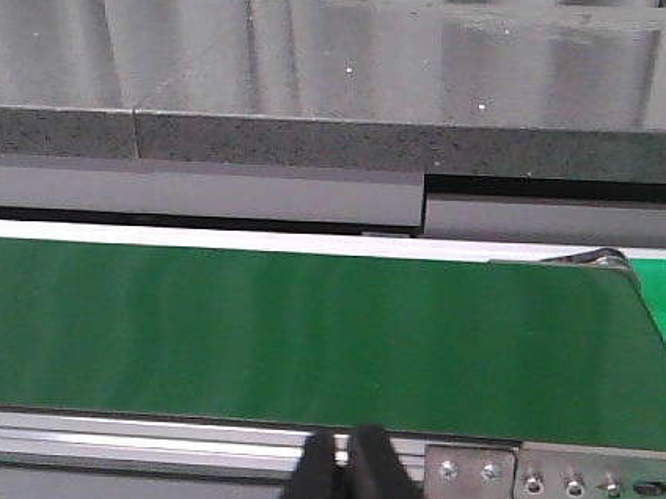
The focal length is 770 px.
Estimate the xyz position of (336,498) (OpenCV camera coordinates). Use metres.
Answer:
(0.000, 0.029, 0.090)

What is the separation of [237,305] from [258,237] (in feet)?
0.778

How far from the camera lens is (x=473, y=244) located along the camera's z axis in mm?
606

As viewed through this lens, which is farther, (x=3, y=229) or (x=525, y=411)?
(x=3, y=229)

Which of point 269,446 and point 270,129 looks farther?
point 270,129

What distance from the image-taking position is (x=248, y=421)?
0.297 m

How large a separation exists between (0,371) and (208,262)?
12.3 centimetres

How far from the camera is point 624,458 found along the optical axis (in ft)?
0.911

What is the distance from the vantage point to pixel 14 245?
43.2cm

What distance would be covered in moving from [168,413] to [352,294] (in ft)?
0.398

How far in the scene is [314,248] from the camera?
59.0 cm

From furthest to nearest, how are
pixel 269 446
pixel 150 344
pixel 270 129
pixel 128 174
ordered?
pixel 128 174 → pixel 270 129 → pixel 150 344 → pixel 269 446

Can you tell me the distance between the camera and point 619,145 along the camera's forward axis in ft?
1.822

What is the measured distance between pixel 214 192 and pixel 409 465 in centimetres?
37.0

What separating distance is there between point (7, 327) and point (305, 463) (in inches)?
11.56

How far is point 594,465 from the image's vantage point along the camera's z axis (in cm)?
28.0

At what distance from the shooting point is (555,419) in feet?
0.976

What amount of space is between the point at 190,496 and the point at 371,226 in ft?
1.033

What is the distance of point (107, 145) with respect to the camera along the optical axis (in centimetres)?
59.1

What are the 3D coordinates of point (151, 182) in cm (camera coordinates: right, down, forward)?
(-14.4, -5.3, 61.9)

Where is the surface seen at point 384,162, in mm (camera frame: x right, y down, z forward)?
(38, -65, 579)

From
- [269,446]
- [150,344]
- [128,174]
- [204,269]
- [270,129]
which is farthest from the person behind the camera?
[128,174]
